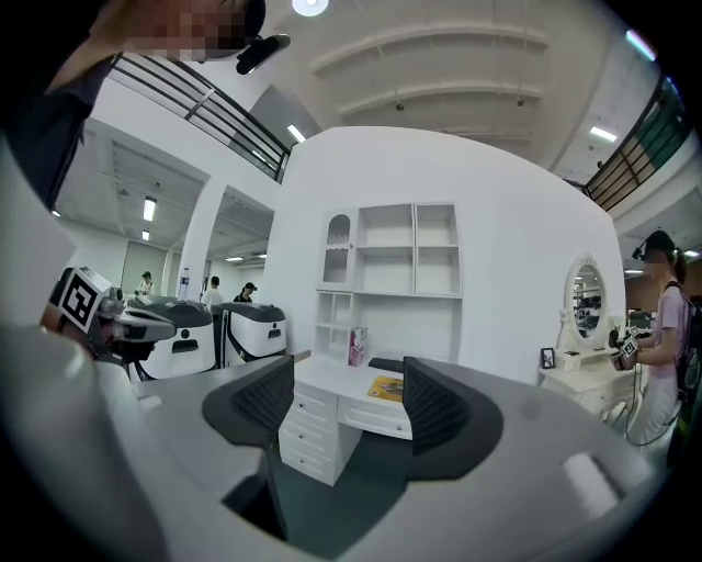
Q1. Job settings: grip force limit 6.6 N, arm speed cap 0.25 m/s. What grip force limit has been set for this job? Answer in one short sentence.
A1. The grip force limit is 6.6 N.

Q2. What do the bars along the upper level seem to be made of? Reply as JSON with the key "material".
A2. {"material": "metal"}

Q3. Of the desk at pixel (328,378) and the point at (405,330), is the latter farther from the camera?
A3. yep

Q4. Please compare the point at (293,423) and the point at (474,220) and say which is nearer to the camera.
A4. the point at (293,423)

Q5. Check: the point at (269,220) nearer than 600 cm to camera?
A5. yep

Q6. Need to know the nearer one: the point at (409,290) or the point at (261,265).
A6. the point at (409,290)

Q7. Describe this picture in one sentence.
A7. A wide fisheye view from a gripper shows a white desk with shelves against a white wall in a large hall, with a dressing table to the right and several people around.

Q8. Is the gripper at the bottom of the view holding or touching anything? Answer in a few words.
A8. Nothing, the jaws look empty.

